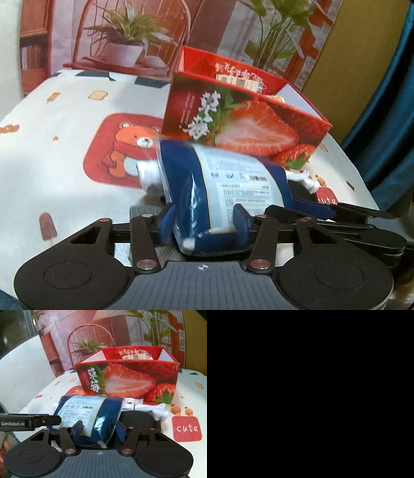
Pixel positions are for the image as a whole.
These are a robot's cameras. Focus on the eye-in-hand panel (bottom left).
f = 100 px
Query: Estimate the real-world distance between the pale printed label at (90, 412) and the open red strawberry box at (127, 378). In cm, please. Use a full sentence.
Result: The straight-line distance between the pale printed label at (90, 412) and the open red strawberry box at (127, 378) is 14.9 centimetres.
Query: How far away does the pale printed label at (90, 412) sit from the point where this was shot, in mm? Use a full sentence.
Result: Seen from the camera, the pale printed label at (90, 412) lies at a depth of 161 millimetres.
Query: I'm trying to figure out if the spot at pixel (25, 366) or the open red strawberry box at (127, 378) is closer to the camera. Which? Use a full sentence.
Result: Of the spot at pixel (25, 366) and the open red strawberry box at (127, 378), the shallower in depth is the open red strawberry box at (127, 378).
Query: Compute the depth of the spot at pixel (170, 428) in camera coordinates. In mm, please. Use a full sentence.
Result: Looking through the camera, the spot at pixel (170, 428) is about 183 millimetres away.
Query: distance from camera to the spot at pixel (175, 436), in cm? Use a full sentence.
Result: In this image, the depth of the spot at pixel (175, 436) is roughly 16.2 centimetres.
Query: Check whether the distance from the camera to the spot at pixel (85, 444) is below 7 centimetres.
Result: No
